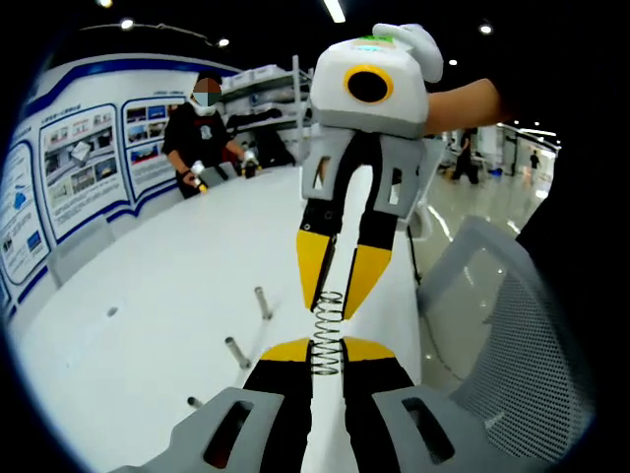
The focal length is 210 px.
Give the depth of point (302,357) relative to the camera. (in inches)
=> 3.3 inches.
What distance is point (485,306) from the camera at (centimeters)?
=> 19.5 centimeters.
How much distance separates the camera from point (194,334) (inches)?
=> 10.4 inches.
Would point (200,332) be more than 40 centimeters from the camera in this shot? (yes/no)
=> No.
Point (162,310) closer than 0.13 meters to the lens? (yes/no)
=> No.
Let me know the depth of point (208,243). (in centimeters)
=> 53.9 centimeters.
